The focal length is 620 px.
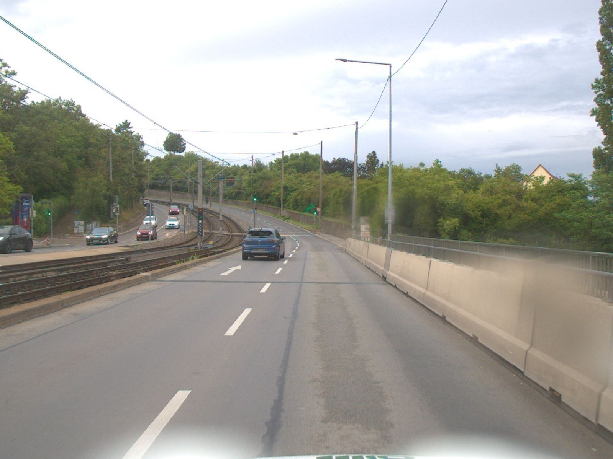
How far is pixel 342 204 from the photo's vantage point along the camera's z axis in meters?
77.8

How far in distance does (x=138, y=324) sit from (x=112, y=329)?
0.52 meters

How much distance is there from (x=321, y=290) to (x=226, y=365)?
818 cm

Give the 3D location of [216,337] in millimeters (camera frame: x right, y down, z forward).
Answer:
(-1233, 1407, 8552)

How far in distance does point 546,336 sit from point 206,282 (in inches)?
462

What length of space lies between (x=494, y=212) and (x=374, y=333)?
42.2m

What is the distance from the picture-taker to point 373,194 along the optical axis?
204 feet

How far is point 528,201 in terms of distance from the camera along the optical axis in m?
47.6

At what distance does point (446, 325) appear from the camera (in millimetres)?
9711

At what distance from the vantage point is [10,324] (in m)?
9.53

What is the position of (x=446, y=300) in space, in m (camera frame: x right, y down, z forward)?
(2.44, 1.19, 10.74)

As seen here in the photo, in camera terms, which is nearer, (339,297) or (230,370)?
(230,370)

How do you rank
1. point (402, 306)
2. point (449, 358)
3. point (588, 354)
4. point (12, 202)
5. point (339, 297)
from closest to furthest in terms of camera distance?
1. point (588, 354)
2. point (449, 358)
3. point (402, 306)
4. point (339, 297)
5. point (12, 202)

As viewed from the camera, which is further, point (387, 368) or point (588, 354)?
point (387, 368)

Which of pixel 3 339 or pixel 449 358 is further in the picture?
pixel 3 339

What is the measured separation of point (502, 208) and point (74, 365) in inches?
1803

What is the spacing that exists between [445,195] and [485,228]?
15.7 ft

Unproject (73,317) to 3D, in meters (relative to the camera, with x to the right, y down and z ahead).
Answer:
(-3.86, 1.39, 10.45)

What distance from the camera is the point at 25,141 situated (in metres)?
76.5

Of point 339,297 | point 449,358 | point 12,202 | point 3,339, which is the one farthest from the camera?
point 12,202

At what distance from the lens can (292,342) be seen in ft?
26.9

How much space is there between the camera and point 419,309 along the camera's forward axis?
38.3ft

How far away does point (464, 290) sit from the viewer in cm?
979
